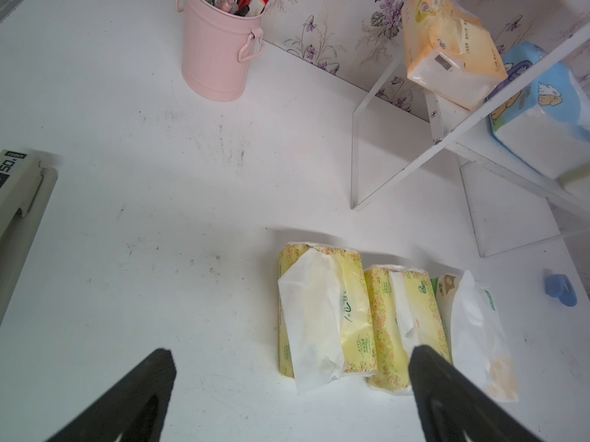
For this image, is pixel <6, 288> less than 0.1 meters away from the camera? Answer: no
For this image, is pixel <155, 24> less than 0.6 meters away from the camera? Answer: yes
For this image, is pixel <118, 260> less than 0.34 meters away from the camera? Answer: yes
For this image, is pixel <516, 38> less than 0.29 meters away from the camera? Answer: no
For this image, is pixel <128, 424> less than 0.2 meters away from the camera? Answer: yes
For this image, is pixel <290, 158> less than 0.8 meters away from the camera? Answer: yes
